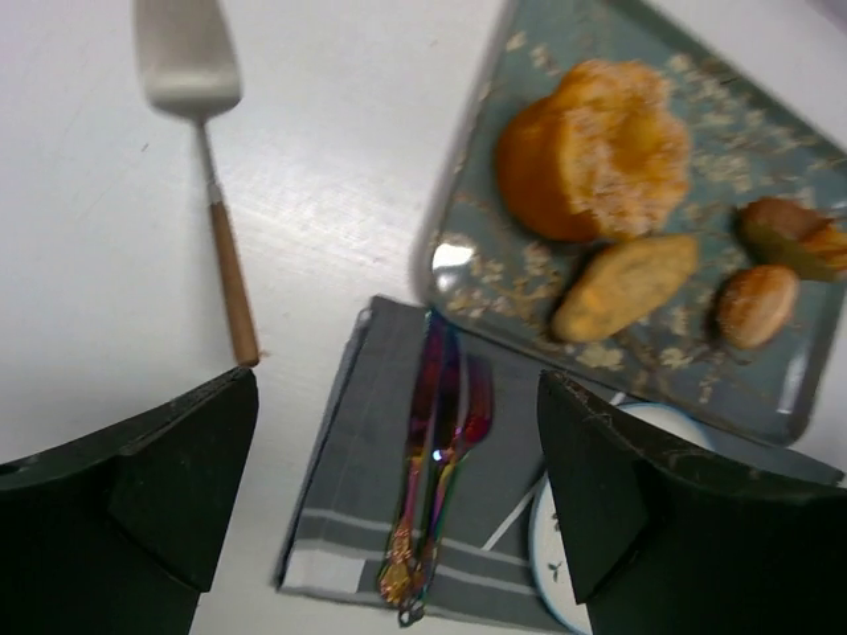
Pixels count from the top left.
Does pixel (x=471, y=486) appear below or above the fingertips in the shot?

below

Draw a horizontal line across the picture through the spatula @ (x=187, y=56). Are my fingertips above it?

no

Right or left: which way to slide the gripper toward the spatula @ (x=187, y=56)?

left

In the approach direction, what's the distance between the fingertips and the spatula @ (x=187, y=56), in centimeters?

25.1

